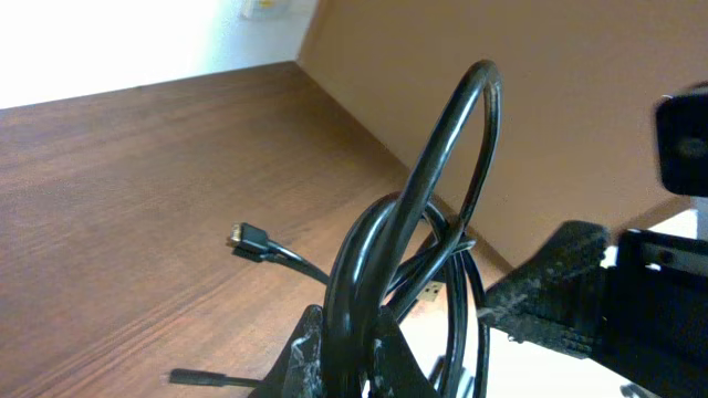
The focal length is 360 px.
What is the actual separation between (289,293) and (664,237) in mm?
479

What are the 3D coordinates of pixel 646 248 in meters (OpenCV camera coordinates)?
(0.139, 0.023, 0.169)

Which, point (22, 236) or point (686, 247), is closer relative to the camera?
point (686, 247)

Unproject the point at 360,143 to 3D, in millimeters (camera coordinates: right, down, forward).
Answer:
(13, -141, 900)

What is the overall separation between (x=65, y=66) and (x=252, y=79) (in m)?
0.378

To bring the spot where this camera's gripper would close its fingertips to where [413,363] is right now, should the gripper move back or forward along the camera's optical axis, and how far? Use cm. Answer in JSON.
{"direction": "back", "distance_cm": 3.0}

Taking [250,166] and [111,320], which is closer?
[111,320]

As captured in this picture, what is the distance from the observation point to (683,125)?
14.7 centimetres

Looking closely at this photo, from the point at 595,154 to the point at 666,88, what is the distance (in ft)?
0.479

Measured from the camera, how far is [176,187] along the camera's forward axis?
1.904 feet

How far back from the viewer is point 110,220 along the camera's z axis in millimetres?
499

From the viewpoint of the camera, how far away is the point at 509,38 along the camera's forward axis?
2.277 feet

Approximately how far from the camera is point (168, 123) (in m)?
0.655

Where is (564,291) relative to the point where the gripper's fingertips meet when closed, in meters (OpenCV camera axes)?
(0.101, 0.010, 0.075)

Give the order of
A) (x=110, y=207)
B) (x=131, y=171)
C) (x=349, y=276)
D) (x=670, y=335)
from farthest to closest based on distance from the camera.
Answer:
(x=131, y=171)
(x=110, y=207)
(x=670, y=335)
(x=349, y=276)

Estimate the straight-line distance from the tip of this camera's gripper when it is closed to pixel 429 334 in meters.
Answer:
0.589

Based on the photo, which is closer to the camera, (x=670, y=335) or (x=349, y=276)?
(x=349, y=276)

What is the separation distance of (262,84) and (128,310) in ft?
1.946

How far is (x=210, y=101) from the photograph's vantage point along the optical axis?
74.4 centimetres

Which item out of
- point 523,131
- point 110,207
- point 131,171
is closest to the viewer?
point 110,207

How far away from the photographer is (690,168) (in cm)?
14.9

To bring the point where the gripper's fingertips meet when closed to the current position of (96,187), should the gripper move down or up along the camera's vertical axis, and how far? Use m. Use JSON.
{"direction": "up", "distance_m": 0.052}

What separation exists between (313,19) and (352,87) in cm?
20.1

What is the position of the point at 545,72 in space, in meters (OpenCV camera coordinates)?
(0.366, -0.244, 0.682)

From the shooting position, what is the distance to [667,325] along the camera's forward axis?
0.155 metres

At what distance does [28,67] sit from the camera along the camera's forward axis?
1.688 feet

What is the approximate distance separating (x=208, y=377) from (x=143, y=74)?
0.553 meters
